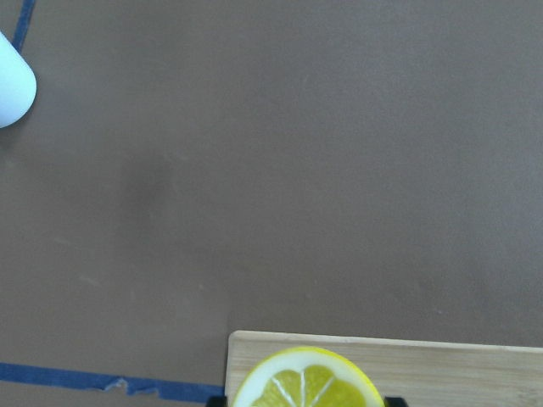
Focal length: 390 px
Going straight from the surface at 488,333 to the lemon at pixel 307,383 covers 5.7 in.
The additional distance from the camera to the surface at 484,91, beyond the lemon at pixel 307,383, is 5.0 in.
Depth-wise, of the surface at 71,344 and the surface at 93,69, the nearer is the surface at 71,344.
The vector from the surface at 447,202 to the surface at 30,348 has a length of 10.9 in.
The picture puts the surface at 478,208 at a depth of 9.6 in.
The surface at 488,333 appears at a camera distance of 8.9 in.
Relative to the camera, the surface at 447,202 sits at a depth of 9.7 in.
